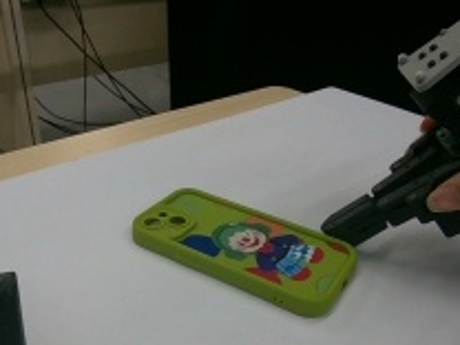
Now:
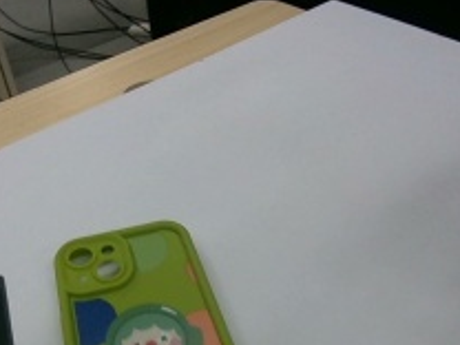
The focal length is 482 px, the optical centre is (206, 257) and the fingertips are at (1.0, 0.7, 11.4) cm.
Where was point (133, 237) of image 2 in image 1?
[171, 203]
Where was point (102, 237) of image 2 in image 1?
[153, 209]
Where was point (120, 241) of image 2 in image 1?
[166, 207]
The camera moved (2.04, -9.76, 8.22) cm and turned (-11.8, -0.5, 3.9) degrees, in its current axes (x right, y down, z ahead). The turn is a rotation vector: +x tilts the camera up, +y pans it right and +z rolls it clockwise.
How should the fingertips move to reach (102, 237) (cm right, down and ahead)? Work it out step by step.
Match in image 1: (153, 209)
Lens distortion: small
Corrected for the turn = (153, 209) rotated by (11.8, 0.5, -3.9) degrees = (148, 109)
Shift in y = 109 - 237 = -128 px
Pixels from centre = 109 - 257 = -148 px
Depth = (focal length · move down - pixels from centre · move ahead) / shift = (482 · (-9.76) - (-148) · 8.22) / (-128) = (-4704.32 - (-1216.56)) / (-128) = -3487.76 / (-128) = 27.2 cm
Right of the camera = (x - centre x) · depth / focal length = (102 - 206) · 27.2 / 482 = -5.9 cm
Down from the camera = (y - centre y) · depth / focal length = (237 - 257) · 27.2 / 482 = -1.1 cm
Offset = (right, down, depth) - fingertips = (-5.9, -1.1, 27.2) - (1.0, 0.7, 11.4) = (-6.9, -1.8, 15.8) cm
Would the fingertips close on that exact spot? no
